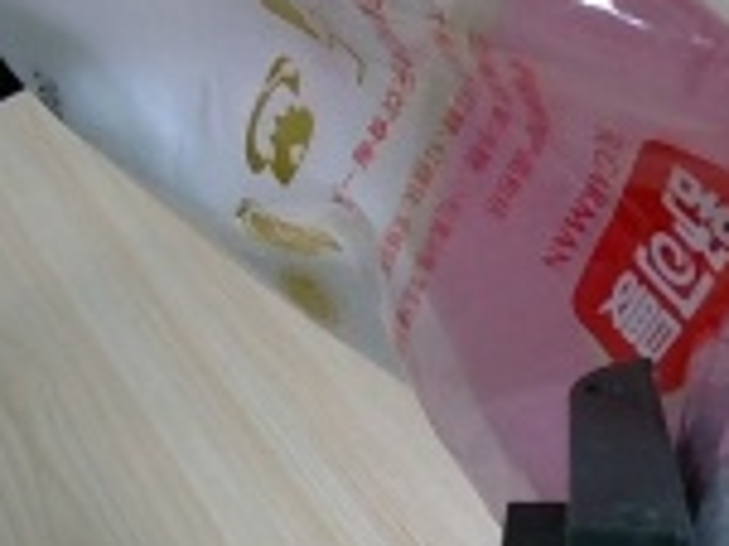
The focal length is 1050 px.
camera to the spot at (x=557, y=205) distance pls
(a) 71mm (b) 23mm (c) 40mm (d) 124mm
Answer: (d) 124mm
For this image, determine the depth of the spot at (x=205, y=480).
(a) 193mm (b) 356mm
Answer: (b) 356mm
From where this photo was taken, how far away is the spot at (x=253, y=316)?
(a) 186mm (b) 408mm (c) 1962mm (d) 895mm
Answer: (b) 408mm
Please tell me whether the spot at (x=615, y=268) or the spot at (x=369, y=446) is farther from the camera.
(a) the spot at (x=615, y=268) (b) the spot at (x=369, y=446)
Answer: (b) the spot at (x=369, y=446)
